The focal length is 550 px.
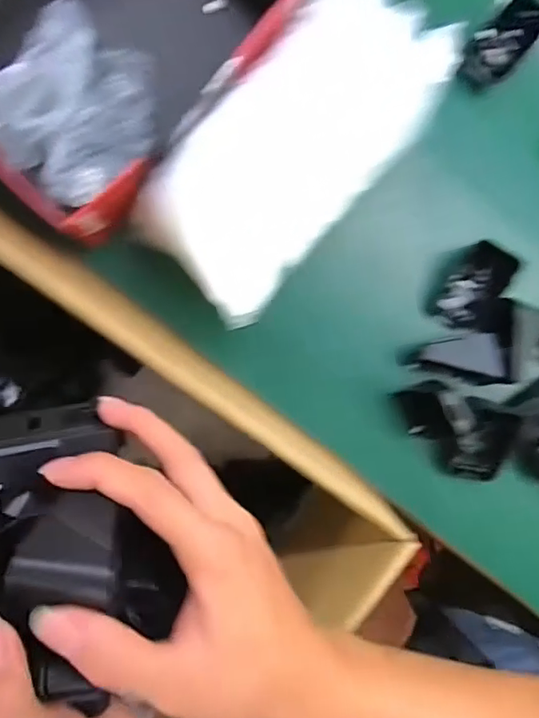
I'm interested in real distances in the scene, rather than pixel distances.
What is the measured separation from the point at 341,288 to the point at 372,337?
5.1cm

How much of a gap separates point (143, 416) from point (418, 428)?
267 millimetres

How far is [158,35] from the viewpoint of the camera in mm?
566

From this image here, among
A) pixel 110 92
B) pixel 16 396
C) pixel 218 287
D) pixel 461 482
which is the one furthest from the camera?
pixel 16 396

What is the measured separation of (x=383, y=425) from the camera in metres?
0.48

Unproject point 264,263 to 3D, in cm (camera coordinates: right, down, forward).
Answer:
(-0.4, -6.6, 38.0)

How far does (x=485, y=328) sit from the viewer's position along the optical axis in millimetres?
468

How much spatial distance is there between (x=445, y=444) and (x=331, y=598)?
0.524ft

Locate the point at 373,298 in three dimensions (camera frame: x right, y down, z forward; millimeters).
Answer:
(91, -53, 482)

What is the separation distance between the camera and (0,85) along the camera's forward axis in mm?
383

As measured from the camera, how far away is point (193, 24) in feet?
1.88

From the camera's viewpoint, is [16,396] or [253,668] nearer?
[253,668]

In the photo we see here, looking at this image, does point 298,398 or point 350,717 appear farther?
point 298,398

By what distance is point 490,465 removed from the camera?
1.526 ft

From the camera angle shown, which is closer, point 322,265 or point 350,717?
point 350,717

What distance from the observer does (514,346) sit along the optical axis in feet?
1.42

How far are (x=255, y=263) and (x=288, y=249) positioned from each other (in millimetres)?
27

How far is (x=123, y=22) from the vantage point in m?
0.54

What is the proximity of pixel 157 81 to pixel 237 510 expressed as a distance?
1.632 ft

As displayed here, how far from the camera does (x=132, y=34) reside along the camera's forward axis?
1.803 ft

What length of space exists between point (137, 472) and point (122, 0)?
0.50 metres

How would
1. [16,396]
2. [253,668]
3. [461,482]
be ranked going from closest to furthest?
[253,668] < [461,482] < [16,396]

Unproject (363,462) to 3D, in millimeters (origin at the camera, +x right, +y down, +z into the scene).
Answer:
(82, 90, 475)
